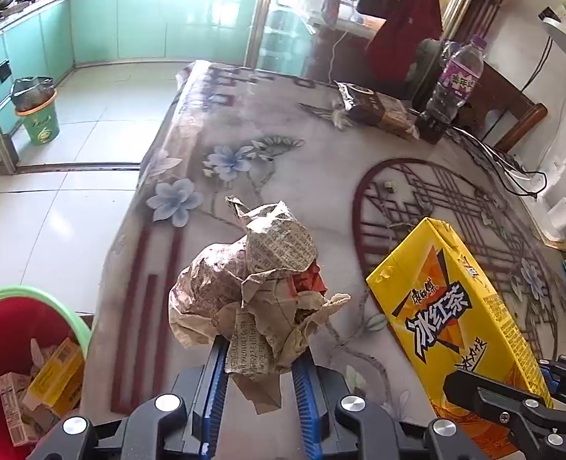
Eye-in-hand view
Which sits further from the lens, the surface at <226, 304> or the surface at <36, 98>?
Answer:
The surface at <36, 98>
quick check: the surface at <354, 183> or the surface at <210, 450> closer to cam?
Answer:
The surface at <210, 450>
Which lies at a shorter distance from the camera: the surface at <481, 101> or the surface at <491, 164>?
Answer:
The surface at <491, 164>
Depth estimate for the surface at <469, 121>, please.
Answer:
Roughly 33.5 inches
